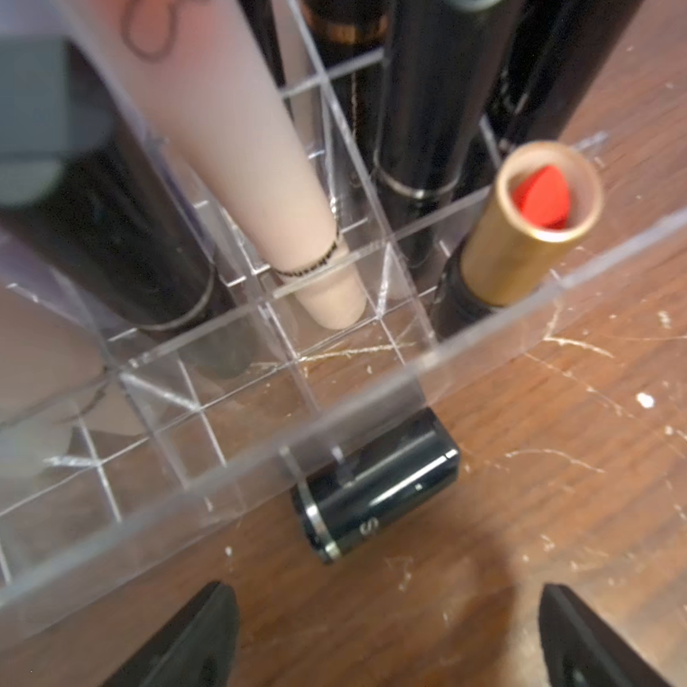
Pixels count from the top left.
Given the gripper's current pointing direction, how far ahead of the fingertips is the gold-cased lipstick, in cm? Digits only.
0.6
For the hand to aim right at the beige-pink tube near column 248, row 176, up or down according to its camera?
up
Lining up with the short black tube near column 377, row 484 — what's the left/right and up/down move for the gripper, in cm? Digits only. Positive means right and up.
(-0.1, 2.1)
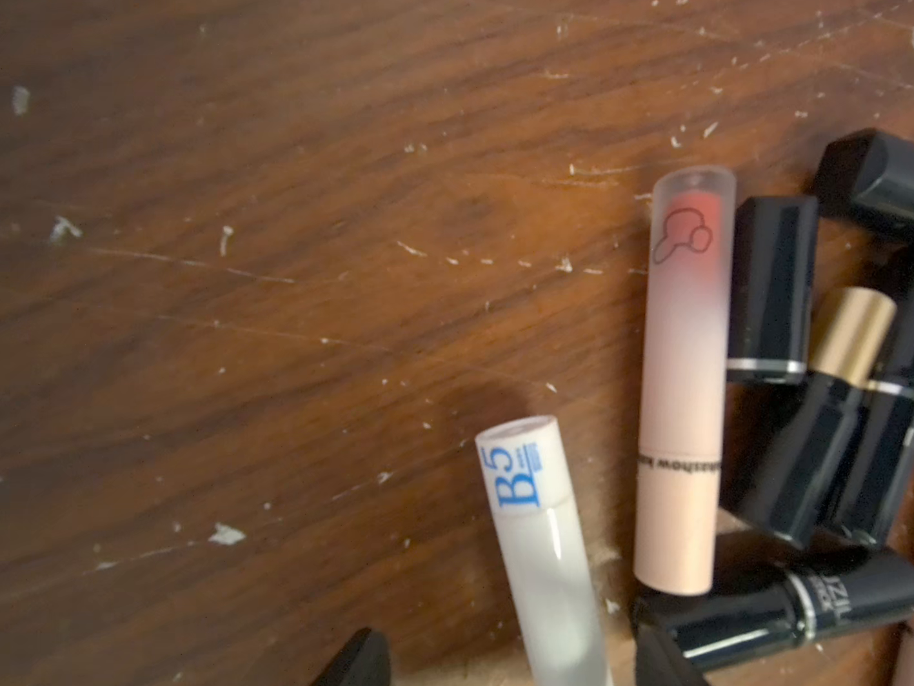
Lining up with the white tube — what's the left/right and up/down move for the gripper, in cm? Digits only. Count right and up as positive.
(0.9, 0.7)
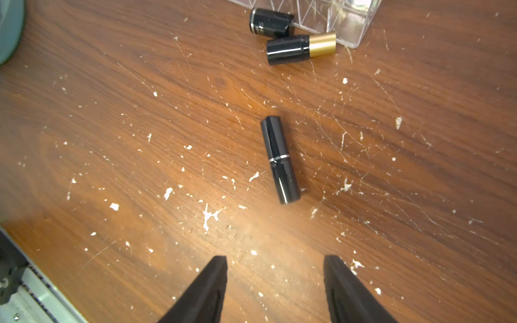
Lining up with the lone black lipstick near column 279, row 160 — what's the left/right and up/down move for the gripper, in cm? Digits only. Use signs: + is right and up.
(1.1, 1.4)
